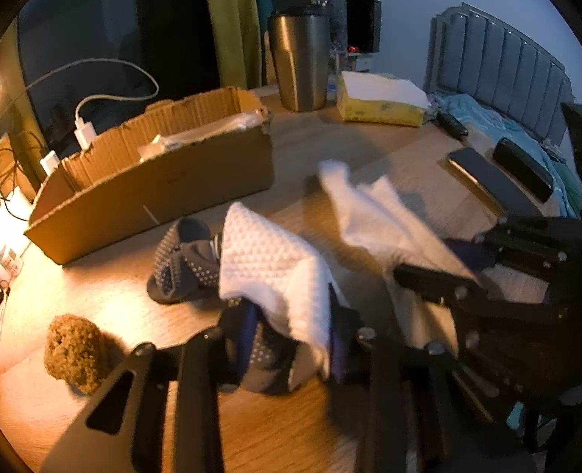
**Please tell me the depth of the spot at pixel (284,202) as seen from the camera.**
Its depth is about 19.3 cm.

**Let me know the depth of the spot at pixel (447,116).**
The depth is 27.5 cm.

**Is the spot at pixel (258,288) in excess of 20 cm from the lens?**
No

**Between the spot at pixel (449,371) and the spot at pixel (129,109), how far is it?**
Estimated: 88.0 cm.

